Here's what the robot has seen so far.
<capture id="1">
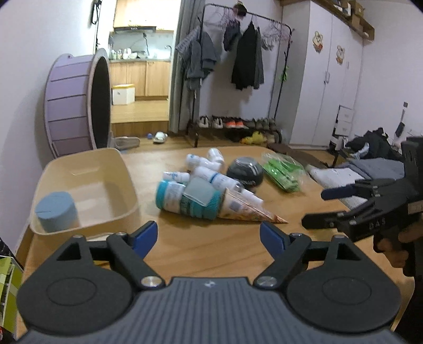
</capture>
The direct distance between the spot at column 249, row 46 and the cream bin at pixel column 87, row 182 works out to 69.7 inches.
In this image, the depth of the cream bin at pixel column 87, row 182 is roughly 12.6 inches.
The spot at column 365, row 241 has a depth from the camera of 10.2 inches.
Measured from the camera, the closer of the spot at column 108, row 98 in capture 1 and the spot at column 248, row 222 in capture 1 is the spot at column 248, row 222 in capture 1.
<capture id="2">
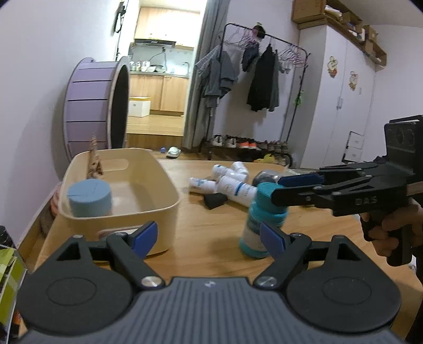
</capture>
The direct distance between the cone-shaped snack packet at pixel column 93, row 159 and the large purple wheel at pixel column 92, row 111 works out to 32.0 inches.
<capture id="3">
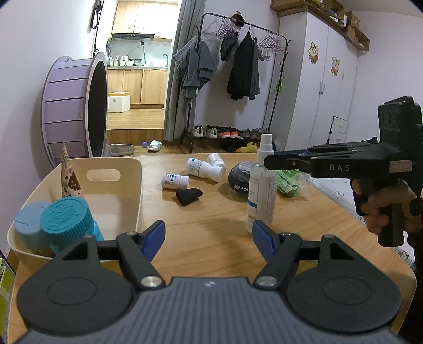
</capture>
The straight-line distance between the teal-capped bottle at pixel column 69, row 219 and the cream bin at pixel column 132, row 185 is 7.0 inches.
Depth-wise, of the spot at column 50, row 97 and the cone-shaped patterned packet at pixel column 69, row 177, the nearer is the cone-shaped patterned packet at pixel column 69, row 177.
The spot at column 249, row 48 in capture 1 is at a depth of 58.4 inches.
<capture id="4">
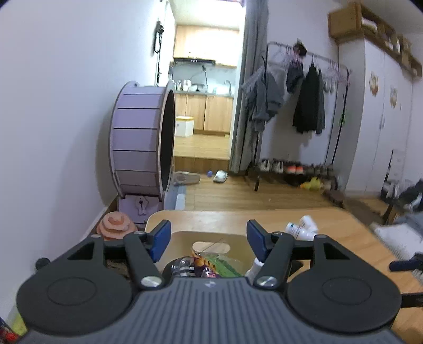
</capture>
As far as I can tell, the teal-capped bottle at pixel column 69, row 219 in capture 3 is 4.3 inches from the camera.
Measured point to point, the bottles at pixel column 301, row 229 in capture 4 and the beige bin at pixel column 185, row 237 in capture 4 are 9.7 inches apart.
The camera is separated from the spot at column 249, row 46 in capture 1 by 58.3 inches.
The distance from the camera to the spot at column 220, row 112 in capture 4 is 134.1 inches.
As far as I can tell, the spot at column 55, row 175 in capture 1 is 10.2 inches from the camera.
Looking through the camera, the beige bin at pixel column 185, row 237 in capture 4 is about 11.4 inches away.
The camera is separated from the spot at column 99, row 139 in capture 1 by 56.5 inches.
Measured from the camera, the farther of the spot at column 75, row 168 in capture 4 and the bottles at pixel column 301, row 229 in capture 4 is the spot at column 75, row 168 in capture 4.
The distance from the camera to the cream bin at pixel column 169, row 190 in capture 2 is 10.0 inches.
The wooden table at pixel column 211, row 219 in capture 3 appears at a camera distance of 11.5 inches.
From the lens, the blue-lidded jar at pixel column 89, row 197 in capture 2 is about 6.4 inches away.
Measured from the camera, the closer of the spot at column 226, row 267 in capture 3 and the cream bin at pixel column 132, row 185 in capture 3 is the spot at column 226, row 267 in capture 3.
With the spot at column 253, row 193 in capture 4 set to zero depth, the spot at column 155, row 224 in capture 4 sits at -55.4 inches.
